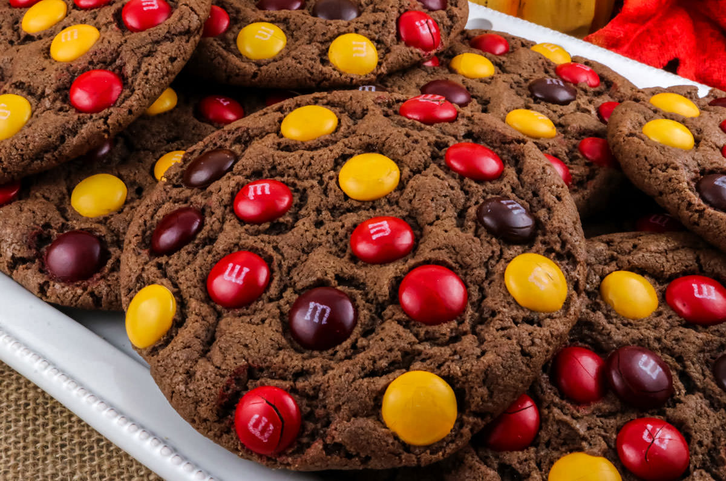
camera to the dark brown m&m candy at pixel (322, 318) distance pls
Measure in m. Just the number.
0.194

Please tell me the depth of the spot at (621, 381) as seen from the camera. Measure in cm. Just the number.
19.5

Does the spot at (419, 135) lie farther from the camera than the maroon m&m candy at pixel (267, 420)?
yes

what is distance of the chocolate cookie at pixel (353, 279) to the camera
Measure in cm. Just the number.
20.3

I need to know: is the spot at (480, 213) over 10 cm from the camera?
yes

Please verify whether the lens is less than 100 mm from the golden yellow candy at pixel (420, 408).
no

